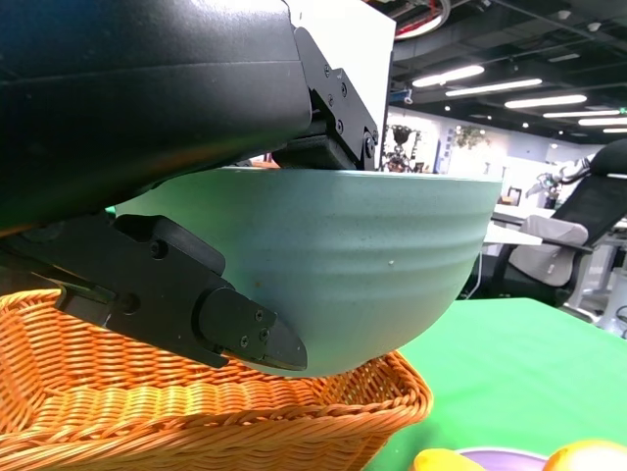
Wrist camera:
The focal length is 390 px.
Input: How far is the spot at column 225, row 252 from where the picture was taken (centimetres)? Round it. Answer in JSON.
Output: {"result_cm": 15}
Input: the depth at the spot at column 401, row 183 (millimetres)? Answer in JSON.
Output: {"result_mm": 143}
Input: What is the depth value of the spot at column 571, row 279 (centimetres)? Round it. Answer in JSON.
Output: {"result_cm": 157}
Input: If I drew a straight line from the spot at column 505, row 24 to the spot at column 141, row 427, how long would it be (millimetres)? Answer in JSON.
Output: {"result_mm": 5238}
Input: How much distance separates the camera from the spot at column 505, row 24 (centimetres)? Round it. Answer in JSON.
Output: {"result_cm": 426}
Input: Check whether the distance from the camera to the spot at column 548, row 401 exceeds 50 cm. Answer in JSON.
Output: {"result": false}
